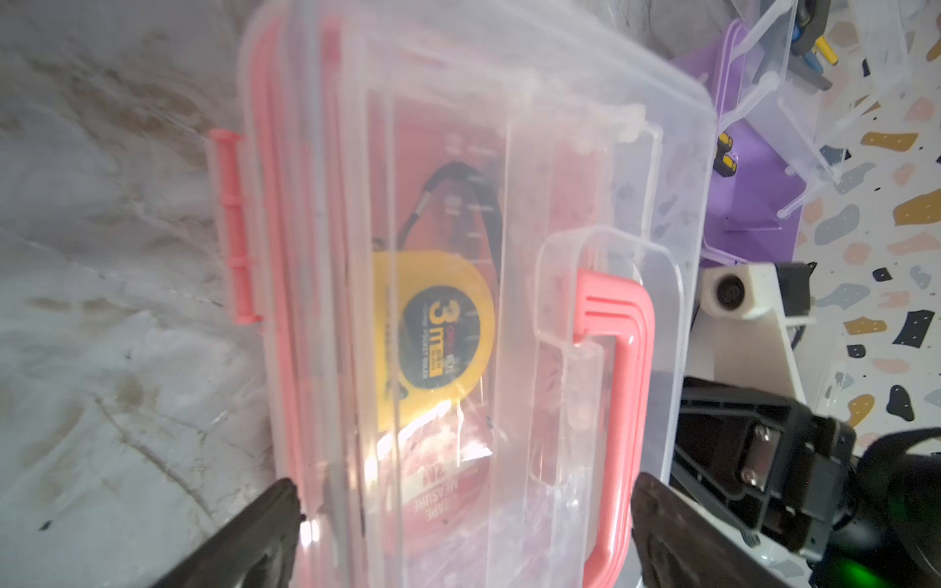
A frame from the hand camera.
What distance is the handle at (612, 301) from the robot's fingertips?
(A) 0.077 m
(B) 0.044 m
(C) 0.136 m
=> A
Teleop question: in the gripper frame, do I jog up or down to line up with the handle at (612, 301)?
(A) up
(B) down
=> A
